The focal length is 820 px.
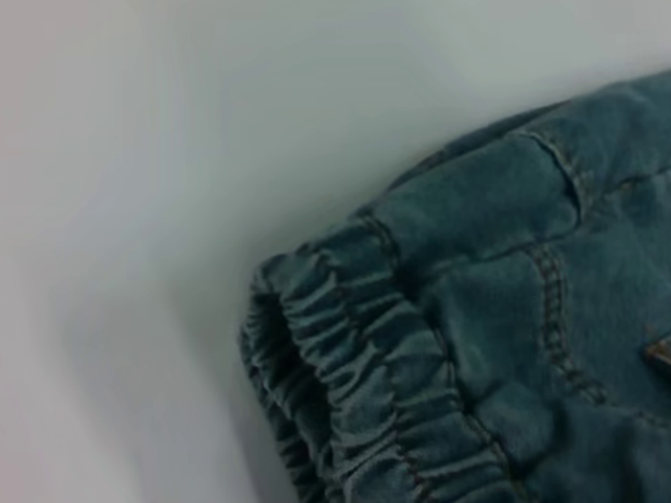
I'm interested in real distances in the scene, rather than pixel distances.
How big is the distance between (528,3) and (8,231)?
228 mm

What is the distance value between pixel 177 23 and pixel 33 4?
0.149 feet

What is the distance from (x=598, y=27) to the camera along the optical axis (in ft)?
1.163

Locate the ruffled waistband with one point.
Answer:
(395, 433)

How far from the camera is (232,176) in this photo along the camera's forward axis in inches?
9.93

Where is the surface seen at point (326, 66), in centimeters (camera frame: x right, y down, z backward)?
(-0.3, -6.4, -28.8)

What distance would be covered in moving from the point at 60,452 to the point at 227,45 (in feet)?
0.470

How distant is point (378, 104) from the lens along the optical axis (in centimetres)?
28.8

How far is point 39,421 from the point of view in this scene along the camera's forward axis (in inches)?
8.15

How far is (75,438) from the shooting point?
0.208 metres

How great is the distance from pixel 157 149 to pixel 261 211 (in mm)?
37

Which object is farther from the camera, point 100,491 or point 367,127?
point 367,127

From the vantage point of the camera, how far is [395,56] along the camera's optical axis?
30.3 cm

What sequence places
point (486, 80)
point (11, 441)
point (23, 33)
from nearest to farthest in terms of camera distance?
1. point (11, 441)
2. point (23, 33)
3. point (486, 80)

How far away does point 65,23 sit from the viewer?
0.260 meters

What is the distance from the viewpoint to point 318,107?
278 millimetres

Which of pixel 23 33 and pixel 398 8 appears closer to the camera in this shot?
pixel 23 33

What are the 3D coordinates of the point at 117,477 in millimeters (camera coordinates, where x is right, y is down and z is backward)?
(-55, 58, -208)
